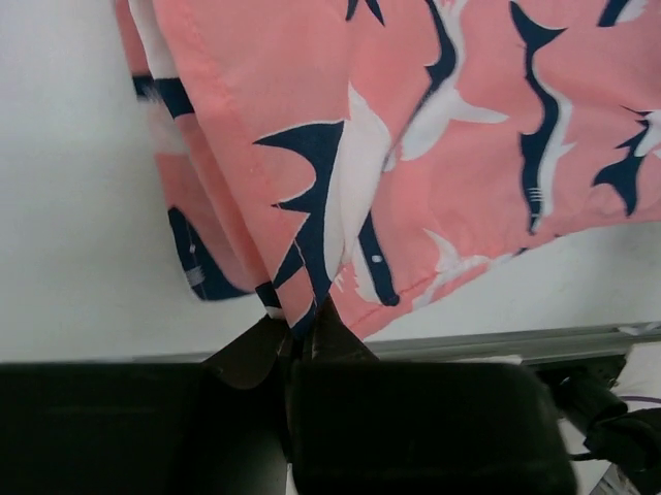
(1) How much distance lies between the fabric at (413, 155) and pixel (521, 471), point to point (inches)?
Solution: 11 inches.
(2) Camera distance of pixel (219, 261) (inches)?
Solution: 11 inches.
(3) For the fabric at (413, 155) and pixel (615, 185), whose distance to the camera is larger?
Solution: Pixel (615, 185).
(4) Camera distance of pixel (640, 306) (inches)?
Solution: 20 inches.
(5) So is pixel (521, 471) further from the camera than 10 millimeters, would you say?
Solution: Yes.
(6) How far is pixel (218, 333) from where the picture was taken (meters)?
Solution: 0.31 meters.
